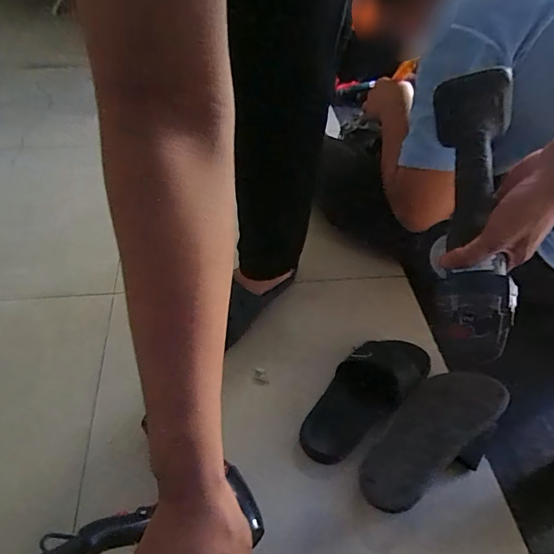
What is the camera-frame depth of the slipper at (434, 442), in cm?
62.1
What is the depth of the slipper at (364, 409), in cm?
67.8
